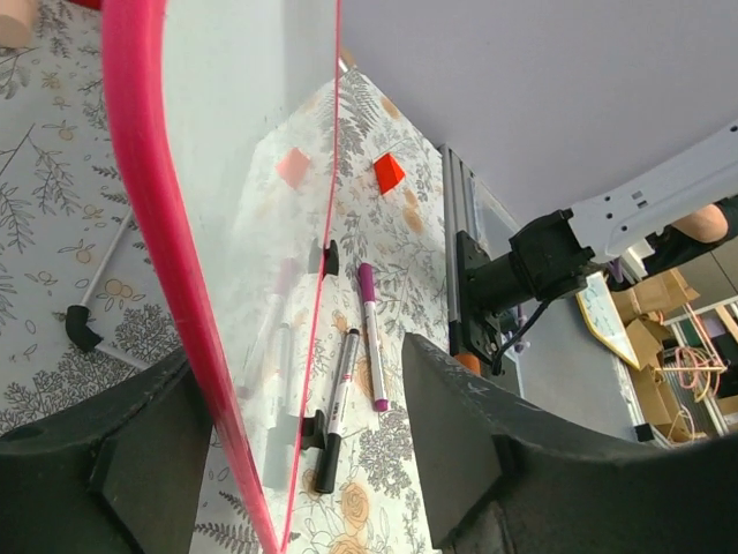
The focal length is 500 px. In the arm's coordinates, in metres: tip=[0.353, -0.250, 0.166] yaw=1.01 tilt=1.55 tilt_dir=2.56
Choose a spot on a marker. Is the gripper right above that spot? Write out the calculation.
Marker: at (381, 403)
Spot straight below the gripper: (106, 469)
Gap right in the image ≈ 0.200 m
Gap up in the image ≈ 0.095 m
Image right, in the arm's axes = (cos(yaw), sin(yaw)) = (cos(1.01), sin(1.01)) = (0.532, 0.847)
Image up, in the arm's axes = (-sin(yaw), cos(yaw)) = (-0.847, 0.532)
Move = gap right * image right + gap up * image up = 0.200 * (0.532, 0.847) + 0.095 * (-0.847, 0.532) = (0.026, 0.220) m
Goal = tip + move = (0.353, -0.250) + (0.026, 0.220) = (0.379, -0.030) m
Length of the move = sqrt(0.026^2 + 0.220^2) = 0.222 m
Lined up (within 0.02 m)? 0.222 >= 0.02, so no
